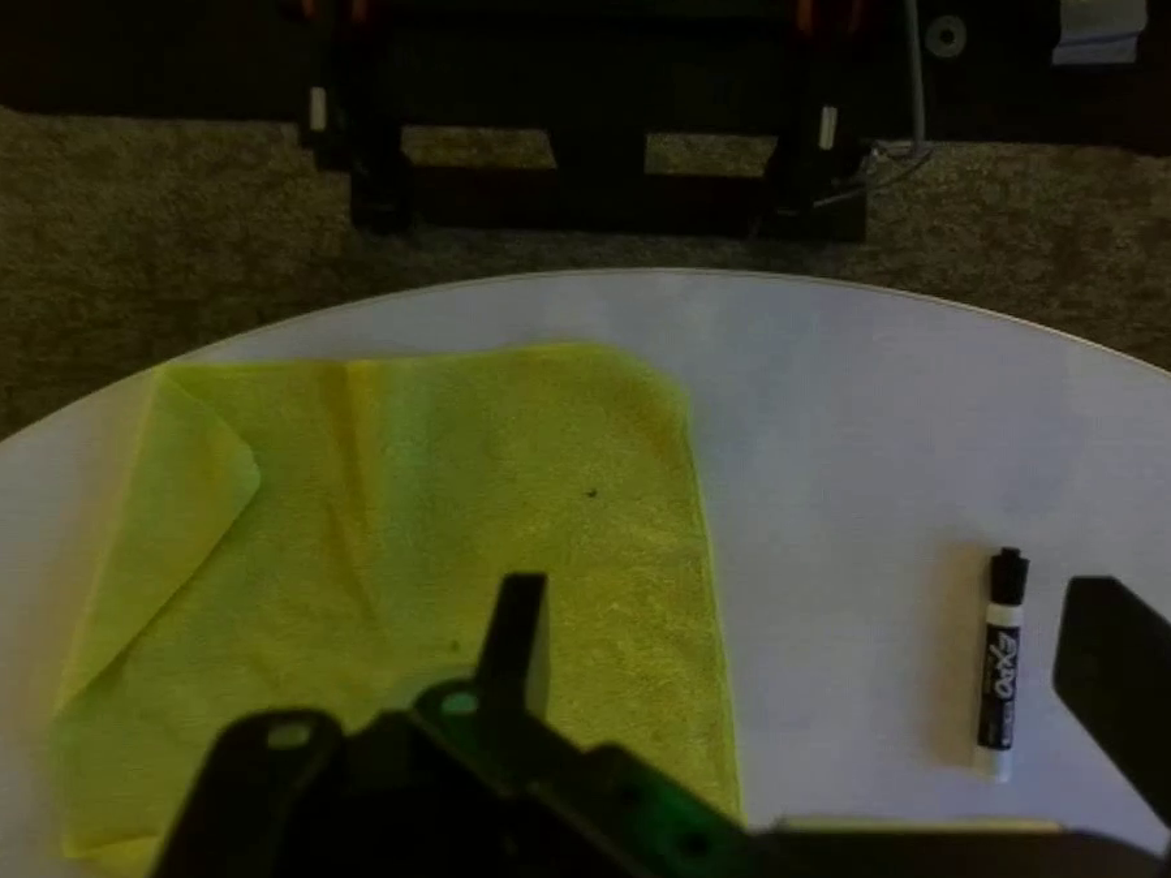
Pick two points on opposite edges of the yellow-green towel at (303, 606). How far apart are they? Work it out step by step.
Physical size ≈ 33.3 cm
Opposite edges: (78, 632), (707, 560)
Size in the image = √((707 - 78)² + (632 - 560)²) = 633 px
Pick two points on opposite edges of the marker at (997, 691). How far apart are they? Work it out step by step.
Physical size ≈ 12.3 cm
Opposite edges: (991, 776), (1009, 548)
Size in the image = √((1009 - 991)² + (776 - 548)²) = 229 px
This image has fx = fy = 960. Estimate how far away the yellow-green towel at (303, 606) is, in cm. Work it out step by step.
Depth = focal length × physical size / size in the image = 960 × 33.3 / 633 = 50.5 cm
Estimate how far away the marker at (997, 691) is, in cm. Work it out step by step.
Depth = focal length × physical size / size in the image = 960 × 12.3 / 229 = 51.6 cm
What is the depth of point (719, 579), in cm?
49.9
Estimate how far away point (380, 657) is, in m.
0.503
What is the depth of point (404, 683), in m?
0.503
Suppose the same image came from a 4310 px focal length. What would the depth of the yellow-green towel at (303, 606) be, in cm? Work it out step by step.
Depth = focal length × physical size / size in the image = 4310 × 33.3 / 633 = 226.7 cm
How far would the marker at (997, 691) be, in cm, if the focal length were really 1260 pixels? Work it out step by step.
Depth = focal length × physical size / size in the image = 1260 × 12.3 / 229 = 67.7 cm
